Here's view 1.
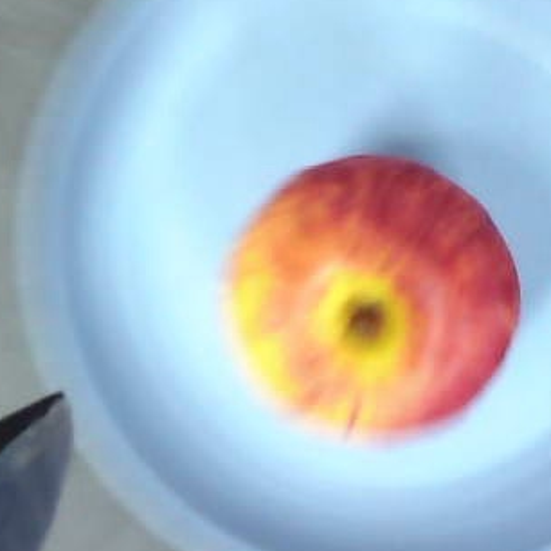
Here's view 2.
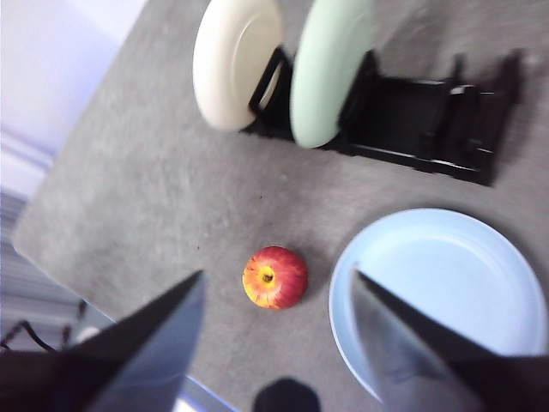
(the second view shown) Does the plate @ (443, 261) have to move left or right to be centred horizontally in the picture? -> left
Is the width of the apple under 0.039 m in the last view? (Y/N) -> N
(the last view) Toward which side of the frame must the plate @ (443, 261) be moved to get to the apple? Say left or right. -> left
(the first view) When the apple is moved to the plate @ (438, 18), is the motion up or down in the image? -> up
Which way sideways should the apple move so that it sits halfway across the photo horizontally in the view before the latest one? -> left
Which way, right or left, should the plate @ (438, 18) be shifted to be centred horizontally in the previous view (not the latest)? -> left
